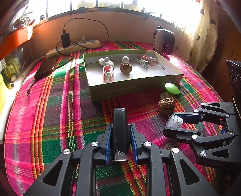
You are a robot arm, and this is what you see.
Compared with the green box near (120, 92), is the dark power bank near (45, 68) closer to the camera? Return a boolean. False
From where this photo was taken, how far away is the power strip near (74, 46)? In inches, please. Around 12.1 in.
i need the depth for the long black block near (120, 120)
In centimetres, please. Around 10.9 cm.
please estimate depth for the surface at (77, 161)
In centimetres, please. Around 6.2 cm.
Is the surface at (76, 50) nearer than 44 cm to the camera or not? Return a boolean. True
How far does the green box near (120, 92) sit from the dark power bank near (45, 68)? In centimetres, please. Around 25.6 cm.
